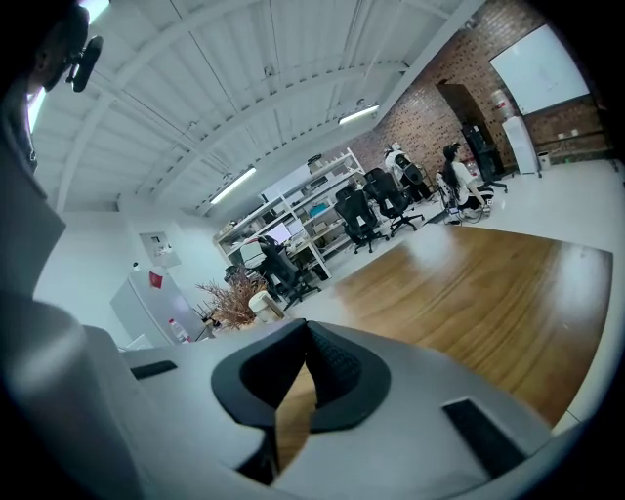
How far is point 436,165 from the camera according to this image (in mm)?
2521

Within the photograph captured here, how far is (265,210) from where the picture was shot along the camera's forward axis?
324.3 cm

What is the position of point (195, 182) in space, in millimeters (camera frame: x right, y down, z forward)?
(-2202, -1273, 2263)

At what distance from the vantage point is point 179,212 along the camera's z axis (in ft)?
7.839

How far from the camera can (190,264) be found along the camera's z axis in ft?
6.741

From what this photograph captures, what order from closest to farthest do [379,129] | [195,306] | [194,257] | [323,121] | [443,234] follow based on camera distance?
[443,234] < [195,306] < [194,257] < [323,121] < [379,129]

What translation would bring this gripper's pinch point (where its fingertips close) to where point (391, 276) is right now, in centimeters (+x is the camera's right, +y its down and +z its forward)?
(23.7, 2.8, 28.2)

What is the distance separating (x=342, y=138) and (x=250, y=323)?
15.386 feet

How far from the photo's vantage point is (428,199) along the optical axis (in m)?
2.508

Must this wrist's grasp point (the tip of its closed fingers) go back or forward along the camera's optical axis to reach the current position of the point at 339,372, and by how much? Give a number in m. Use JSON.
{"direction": "back", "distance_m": 0.028}

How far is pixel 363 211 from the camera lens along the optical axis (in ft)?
7.129

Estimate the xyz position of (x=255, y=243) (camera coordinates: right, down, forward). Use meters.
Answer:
(-0.694, -0.061, 1.779)

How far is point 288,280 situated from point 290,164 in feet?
10.239

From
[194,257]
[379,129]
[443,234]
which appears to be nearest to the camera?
[443,234]

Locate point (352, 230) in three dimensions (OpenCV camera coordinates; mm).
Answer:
(667, -284, 2326)

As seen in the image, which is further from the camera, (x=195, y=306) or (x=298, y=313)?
(x=195, y=306)

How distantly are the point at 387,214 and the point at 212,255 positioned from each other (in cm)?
348.9

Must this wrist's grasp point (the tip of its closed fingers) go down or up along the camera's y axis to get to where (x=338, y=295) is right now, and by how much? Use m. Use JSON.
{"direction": "down", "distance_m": 0.104}

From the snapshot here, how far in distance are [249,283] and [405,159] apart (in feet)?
11.602

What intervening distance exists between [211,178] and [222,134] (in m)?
1.241

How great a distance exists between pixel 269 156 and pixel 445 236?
3.632 meters

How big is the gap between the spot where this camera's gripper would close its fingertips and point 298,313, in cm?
44.3

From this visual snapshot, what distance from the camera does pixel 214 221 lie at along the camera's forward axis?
3722 millimetres

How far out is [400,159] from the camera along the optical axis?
8.183 ft

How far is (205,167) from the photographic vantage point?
83.28 inches
